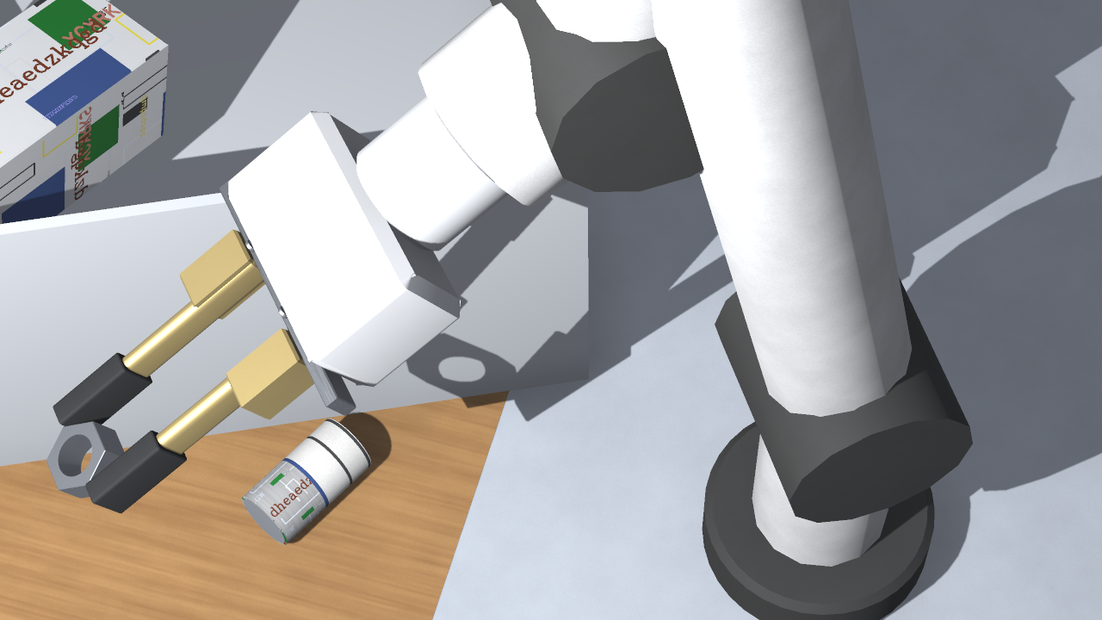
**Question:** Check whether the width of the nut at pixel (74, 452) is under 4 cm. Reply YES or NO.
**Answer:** YES.

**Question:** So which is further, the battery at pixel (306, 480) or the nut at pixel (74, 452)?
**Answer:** The battery.

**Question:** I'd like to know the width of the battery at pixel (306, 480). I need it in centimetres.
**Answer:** Roughly 3 cm.

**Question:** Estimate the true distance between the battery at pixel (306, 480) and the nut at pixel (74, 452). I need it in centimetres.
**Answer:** Roughly 30 cm.

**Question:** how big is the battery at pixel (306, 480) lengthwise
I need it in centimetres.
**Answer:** Roughly 7 cm.

